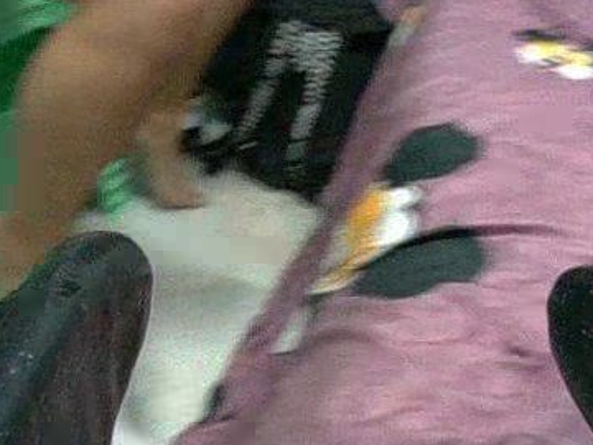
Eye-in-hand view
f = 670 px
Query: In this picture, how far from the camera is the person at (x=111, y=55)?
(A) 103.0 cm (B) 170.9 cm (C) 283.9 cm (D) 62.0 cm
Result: (D)
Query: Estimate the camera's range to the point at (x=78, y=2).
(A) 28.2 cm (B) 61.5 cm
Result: (B)
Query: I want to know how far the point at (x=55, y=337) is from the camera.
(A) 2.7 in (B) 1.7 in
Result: (A)
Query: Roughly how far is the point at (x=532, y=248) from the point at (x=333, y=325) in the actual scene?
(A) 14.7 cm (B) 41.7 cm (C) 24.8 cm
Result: (A)
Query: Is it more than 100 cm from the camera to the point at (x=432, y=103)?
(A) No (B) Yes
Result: (A)
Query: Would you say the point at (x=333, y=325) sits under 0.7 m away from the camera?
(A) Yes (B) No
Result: (A)
